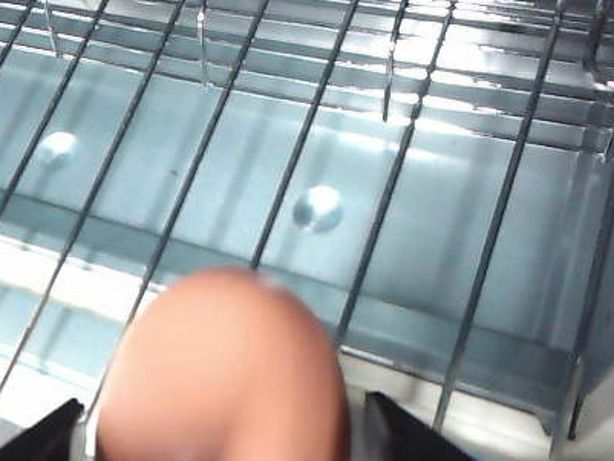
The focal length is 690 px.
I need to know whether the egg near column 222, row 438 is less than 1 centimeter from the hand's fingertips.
nope
